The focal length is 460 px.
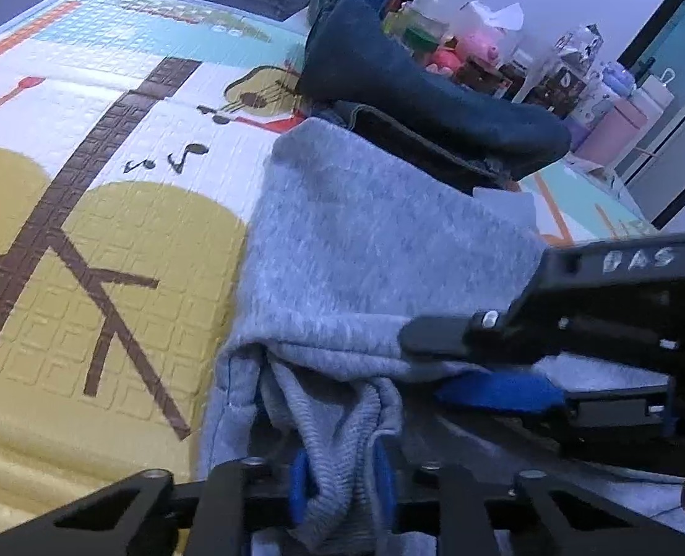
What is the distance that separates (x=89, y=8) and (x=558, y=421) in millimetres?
607

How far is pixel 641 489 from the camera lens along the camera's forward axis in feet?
0.745

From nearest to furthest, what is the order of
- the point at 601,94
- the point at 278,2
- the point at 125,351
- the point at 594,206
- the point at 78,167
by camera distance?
the point at 125,351
the point at 78,167
the point at 594,206
the point at 601,94
the point at 278,2

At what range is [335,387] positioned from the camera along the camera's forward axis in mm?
167

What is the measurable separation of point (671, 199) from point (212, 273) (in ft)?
6.793

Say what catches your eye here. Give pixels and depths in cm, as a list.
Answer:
- padded play mat (52, 239): 20.3 cm

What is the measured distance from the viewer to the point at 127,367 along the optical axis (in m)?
0.177

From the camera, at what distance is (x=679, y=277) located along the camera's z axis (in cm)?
9.8

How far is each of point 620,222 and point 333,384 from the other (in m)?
0.679

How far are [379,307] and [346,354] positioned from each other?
0.058 meters

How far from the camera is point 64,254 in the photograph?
0.653ft

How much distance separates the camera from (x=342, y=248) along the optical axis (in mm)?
228

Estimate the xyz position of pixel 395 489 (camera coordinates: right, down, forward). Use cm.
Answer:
(1.2, 4.6, 9.3)

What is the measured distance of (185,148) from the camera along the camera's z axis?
28.8 centimetres

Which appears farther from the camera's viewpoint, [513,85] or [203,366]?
[513,85]

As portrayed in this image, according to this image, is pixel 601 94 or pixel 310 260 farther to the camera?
pixel 601 94

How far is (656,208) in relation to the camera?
5.561 feet

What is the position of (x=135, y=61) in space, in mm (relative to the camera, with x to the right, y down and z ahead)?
(-191, -207, 370)
